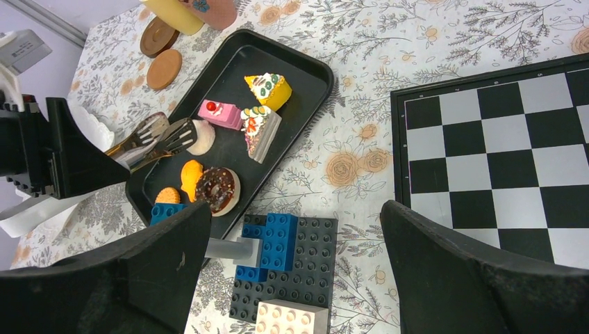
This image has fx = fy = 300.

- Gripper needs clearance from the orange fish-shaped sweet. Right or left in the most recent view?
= right
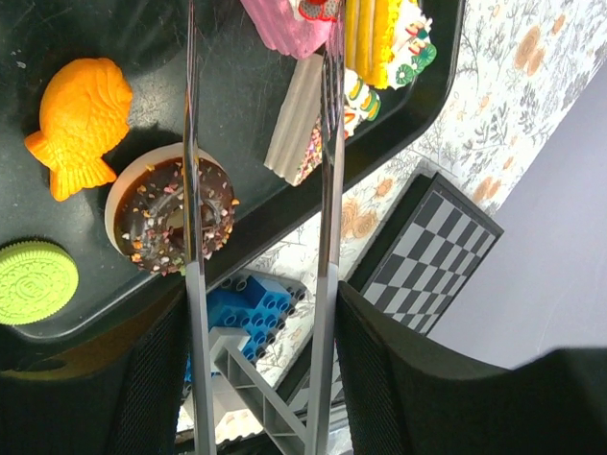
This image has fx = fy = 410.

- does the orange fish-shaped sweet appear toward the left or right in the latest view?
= left
